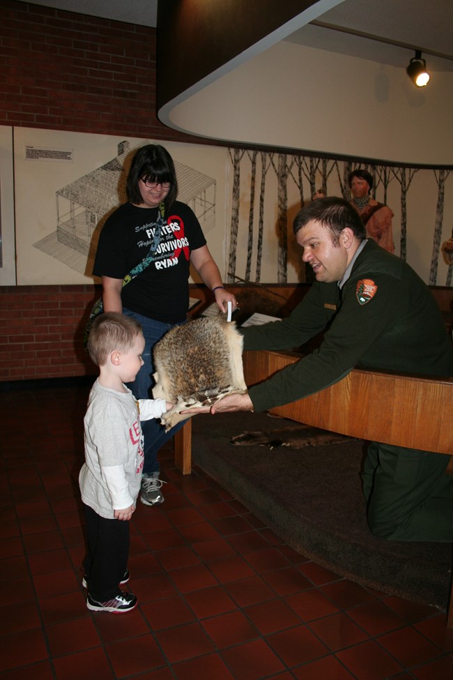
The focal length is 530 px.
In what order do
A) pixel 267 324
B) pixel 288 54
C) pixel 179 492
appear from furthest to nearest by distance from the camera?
pixel 288 54 > pixel 179 492 > pixel 267 324

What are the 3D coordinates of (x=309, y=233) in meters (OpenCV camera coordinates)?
(0.32, -0.41, 2.04)

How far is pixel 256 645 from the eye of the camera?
189 cm

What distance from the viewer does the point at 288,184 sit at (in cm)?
618

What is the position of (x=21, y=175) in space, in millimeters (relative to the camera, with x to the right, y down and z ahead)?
(-1948, -1567, 5004)

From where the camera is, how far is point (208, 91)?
425 cm

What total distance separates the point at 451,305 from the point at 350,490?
9.59 feet

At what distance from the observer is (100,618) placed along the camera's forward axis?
6.63 ft

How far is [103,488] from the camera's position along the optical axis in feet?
6.24

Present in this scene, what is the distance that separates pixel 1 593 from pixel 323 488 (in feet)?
5.24

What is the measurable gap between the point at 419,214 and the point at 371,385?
5.63 m

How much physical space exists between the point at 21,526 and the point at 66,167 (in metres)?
3.67

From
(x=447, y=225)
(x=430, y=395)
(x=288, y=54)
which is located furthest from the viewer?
(x=447, y=225)

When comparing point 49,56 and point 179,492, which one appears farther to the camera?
point 49,56

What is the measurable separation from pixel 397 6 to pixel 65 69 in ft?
10.1

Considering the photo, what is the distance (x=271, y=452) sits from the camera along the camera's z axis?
10.7 ft

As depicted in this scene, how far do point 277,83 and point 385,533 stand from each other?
159 inches

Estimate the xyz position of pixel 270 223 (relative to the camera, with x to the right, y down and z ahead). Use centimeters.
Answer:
(51, -136, 614)

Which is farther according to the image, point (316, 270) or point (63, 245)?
point (63, 245)

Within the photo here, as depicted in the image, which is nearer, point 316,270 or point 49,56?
point 316,270

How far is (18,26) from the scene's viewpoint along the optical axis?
483cm

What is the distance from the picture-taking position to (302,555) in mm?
2477

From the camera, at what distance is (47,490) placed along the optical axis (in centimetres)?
309
